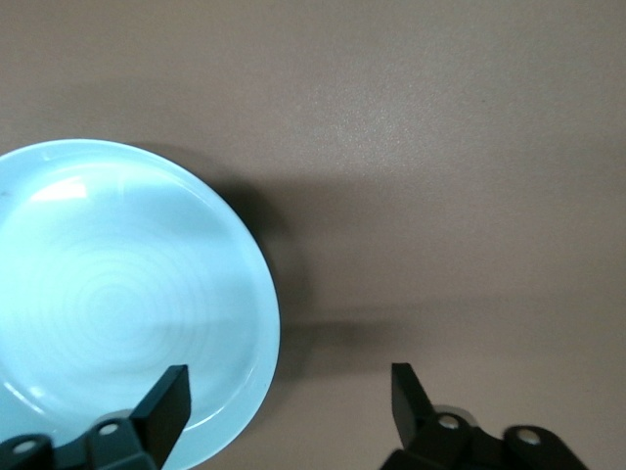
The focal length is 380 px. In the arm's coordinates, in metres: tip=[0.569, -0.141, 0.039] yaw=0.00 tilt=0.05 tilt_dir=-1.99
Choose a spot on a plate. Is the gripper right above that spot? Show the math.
Plate: pixel (116, 305)
Going straight down, the gripper lands at: (296, 331)
Offset right in the picture ~ -0.099 m
Offset up in the picture ~ 0.016 m
Picture right, in the arm's axes = (cos(yaw), sin(yaw)) = (cos(0.00), sin(0.00)) = (1.000, 0.000)
Picture up, in the arm's axes = (-sin(yaw), cos(yaw)) = (0.000, 1.000)
Move = offset right * picture right + offset up * picture up = -0.099 * (1.000, 0.000) + 0.016 * (0.000, 1.000) = (-0.099, 0.016) m
Goal = tip + move = (0.569, -0.141) + (-0.099, 0.016) = (0.470, -0.125) m
Distance to move = sqrt((-0.099)**2 + 0.016**2) = 0.100 m
Lined up (within 0.02 m)? 0.100 >= 0.02, so no
